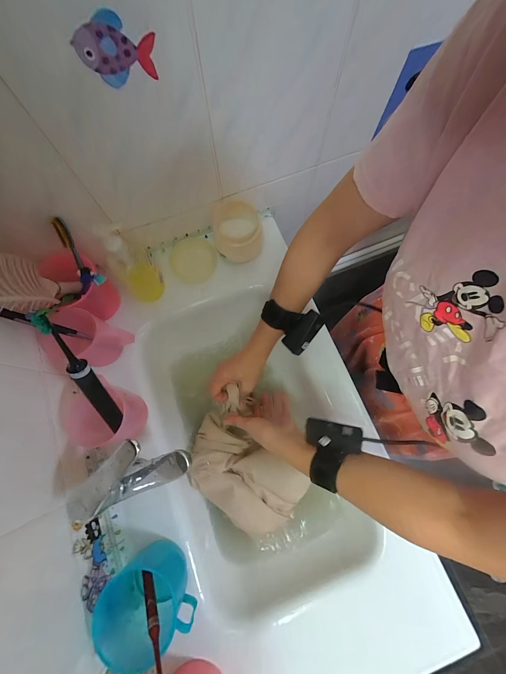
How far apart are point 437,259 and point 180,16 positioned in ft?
1.296

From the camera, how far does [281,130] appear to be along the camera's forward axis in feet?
1.402

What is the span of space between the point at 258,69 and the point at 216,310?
0.373m

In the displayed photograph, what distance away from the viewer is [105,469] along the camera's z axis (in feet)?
1.025

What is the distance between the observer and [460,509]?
0.267 metres

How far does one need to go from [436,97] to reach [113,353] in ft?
1.743

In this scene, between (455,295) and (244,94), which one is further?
(244,94)

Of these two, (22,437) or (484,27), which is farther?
(22,437)

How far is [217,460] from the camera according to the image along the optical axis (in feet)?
1.606

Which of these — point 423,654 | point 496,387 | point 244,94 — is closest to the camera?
point 496,387

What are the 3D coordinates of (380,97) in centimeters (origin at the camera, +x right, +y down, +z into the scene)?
(20.7, -39.1, 43.7)

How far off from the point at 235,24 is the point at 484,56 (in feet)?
0.612

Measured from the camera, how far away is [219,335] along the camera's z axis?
603 mm

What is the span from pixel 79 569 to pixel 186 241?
1.818 ft

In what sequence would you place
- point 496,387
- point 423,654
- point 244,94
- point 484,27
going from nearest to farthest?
point 484,27, point 496,387, point 244,94, point 423,654

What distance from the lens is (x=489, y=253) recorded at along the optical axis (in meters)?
0.179

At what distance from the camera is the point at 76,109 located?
31.4 cm

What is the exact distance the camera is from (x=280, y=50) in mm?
296

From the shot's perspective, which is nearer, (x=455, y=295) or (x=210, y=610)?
(x=455, y=295)

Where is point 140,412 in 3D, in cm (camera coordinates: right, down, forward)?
(-18.7, 12.6, 44.6)

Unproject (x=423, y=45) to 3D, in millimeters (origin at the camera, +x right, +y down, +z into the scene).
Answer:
(249, -427, 392)

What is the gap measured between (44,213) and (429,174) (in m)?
0.483

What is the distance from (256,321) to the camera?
590 millimetres
